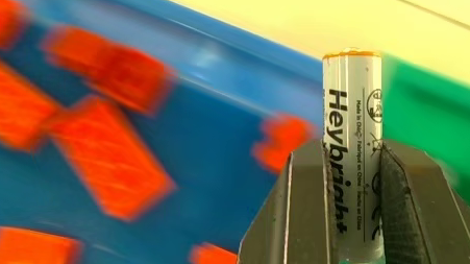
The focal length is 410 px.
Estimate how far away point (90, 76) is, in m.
0.220
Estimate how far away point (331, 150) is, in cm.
9.0
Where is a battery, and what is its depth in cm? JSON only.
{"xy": [351, 70], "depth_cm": 8.6}
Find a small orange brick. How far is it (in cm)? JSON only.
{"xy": [22, 249], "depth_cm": 19.6}
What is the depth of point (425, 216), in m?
0.065
